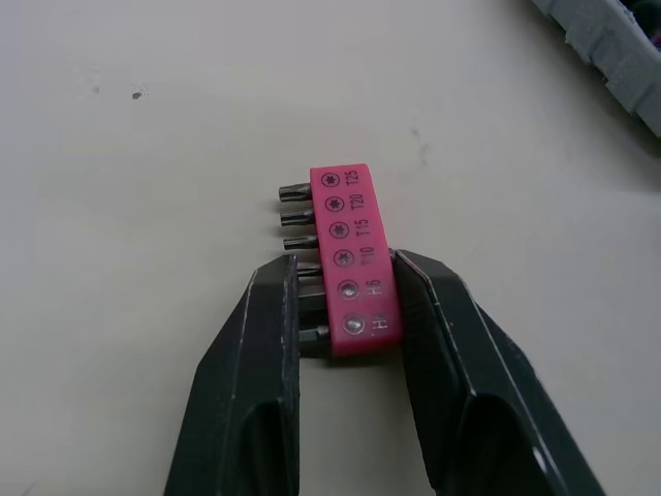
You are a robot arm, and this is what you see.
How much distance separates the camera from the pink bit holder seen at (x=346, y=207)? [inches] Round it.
4 inches.

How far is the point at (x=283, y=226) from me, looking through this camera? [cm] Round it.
10 centimeters.

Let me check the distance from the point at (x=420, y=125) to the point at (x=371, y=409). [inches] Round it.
3 inches.

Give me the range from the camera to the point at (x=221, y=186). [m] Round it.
0.11 meters.

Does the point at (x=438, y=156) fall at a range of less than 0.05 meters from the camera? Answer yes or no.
No.

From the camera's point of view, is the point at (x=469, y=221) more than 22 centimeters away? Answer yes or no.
No.

